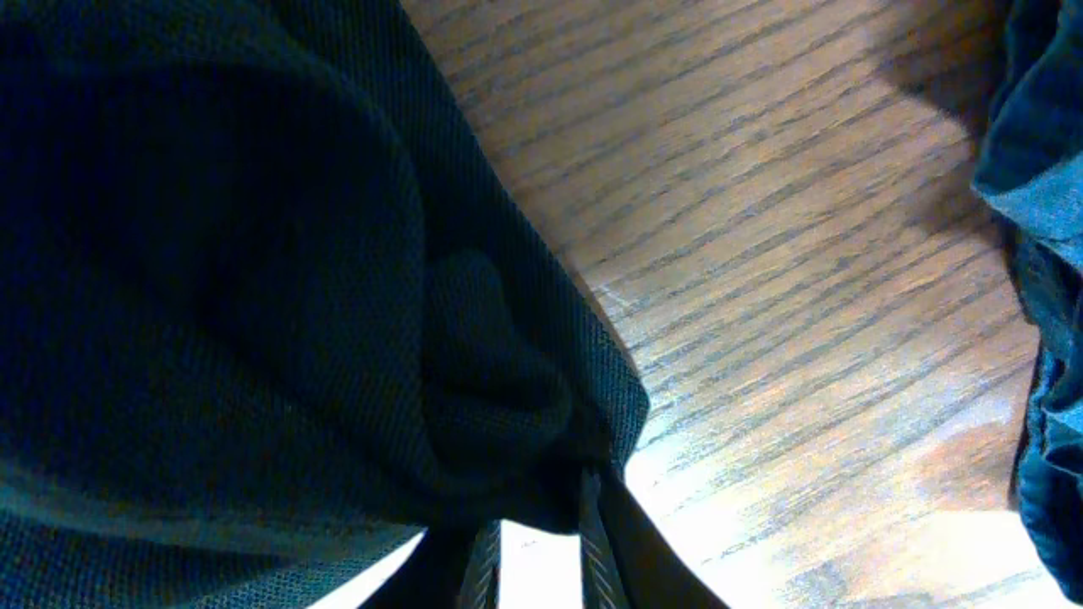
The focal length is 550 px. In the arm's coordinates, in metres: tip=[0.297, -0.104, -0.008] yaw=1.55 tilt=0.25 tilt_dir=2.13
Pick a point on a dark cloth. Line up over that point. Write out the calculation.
Dark cloth: pixel (317, 373)
Going straight down, the gripper lands at: (535, 503)
Error right in the image ~ -0.032 m
Error up in the image ~ 0.030 m
Image right, in the arm's axes = (cos(yaw), sin(yaw)) = (cos(1.55), sin(1.55)) = (0.021, 1.000)
Image up, in the arm's axes = (-sin(yaw), cos(yaw)) = (-1.000, 0.021)
Move = error right * image right + error up * image up = -0.032 * (0.021, 1.000) + 0.030 * (-1.000, 0.021) = (-0.031, -0.031) m
New position = tip + move = (0.297, -0.104) + (-0.031, -0.031) = (0.266, -0.135) m
Distance to move = sqrt((-0.031)**2 + (-0.031)**2) = 0.044 m
Lined up before the move (within 0.02 m)? 0.044 >= 0.02, so no
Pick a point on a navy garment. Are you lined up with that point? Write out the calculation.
Navy garment: pixel (1028, 178)
Going straight down, the gripper lands at: (535, 503)
Error right in the image ~ 0.060 m
Error up in the image ~ 0.056 m
Image right, in the arm's axes = (cos(yaw), sin(yaw)) = (cos(1.55), sin(1.55)) = (0.021, 1.000)
Image up, in the arm's axes = (-sin(yaw), cos(yaw)) = (-1.000, 0.021)
Move = error right * image right + error up * image up = 0.060 * (0.021, 1.000) + 0.056 * (-1.000, 0.021) = (-0.055, 0.061) m
New position = tip + move = (0.297, -0.104) + (-0.055, 0.061) = (0.242, -0.043) m
Distance to move = sqrt((-0.055)**2 + 0.061**2) = 0.082 m
Lined up (within 0.02 m)? 0.082 >= 0.02, so no
